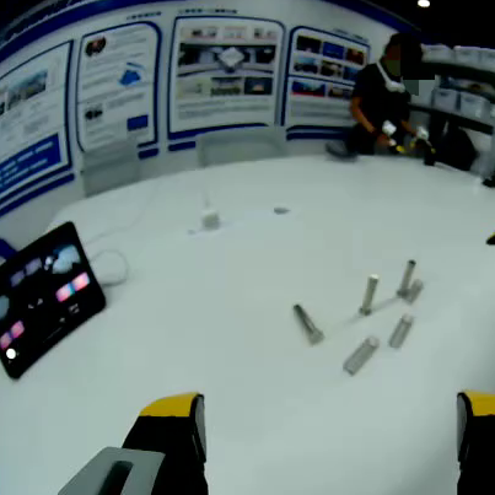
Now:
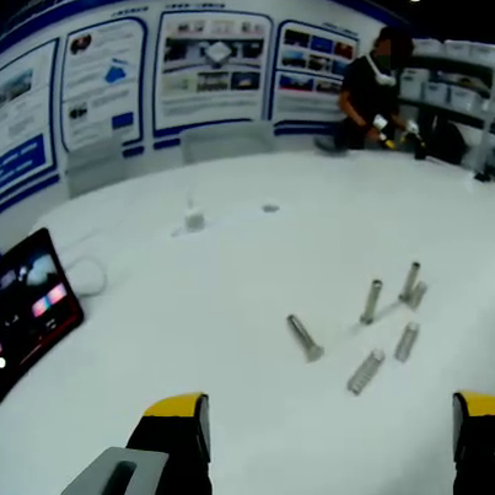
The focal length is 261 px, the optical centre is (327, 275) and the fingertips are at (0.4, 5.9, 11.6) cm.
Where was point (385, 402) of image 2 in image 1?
[378, 383]
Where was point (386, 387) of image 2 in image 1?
[381, 372]
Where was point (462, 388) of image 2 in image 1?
[465, 387]
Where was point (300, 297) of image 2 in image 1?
[304, 290]
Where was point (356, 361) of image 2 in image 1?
[353, 346]
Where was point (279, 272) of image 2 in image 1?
[286, 267]
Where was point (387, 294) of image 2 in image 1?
[385, 289]
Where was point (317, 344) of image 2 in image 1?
[319, 330]
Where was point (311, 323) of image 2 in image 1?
[314, 312]
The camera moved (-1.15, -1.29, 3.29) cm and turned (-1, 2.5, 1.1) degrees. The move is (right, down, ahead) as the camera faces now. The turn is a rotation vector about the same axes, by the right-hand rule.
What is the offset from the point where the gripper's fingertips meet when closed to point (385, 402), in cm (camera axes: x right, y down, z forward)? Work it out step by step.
In image 1: (378, 383)
Lens distortion: too large to triangulate
Estimated depth ≈ 22.2 cm
Right of the camera ≈ 5.5 cm
Down from the camera ≈ 12.0 cm
From the fingertips = (right, down, depth) − fingertips = (5.5, 12.0, 22.2) − (0.4, 5.9, 11.6) = (5.1, 6.1, 10.6) cm
If I closed now, would that point be between the fingertips? no
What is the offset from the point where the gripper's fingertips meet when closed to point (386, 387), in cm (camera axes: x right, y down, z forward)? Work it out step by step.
In image 1: (381, 372)
Lens distortion: too large to triangulate
Estimated depth ≈ 23.6 cm
Right of the camera ≈ 5.8 cm
Down from the camera ≈ 11.0 cm
From the fingertips = (right, down, depth) − fingertips = (5.8, 11.0, 23.6) − (0.4, 5.9, 11.6) = (5.4, 5.1, 12.0) cm
If I closed now, would that point be between the fingertips? no
